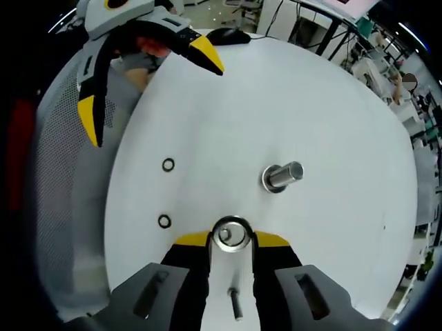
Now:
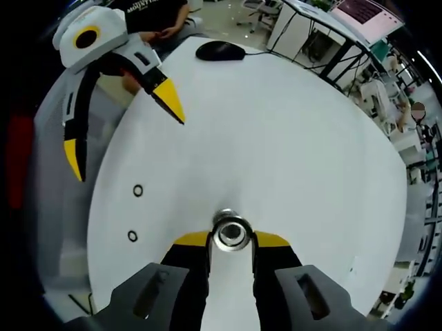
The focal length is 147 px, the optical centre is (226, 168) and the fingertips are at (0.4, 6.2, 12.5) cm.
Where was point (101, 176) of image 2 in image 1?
[119, 161]
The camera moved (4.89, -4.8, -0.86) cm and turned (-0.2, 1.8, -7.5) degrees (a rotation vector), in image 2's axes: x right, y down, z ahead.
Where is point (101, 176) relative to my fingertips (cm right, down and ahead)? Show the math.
In image 1: (119, 161)
Lens distortion: too large to triangulate
Estimated depth ≈ 19.2 cm
Right of the camera ≈ -22.2 cm
Down from the camera ≈ 1.3 cm
Offset = (right, down, depth) - fingertips = (-22.2, 1.3, 19.2) - (0.4, 6.2, 12.5) = (-22.6, -4.9, 6.7) cm
If I closed now, would that point be between the fingertips? no
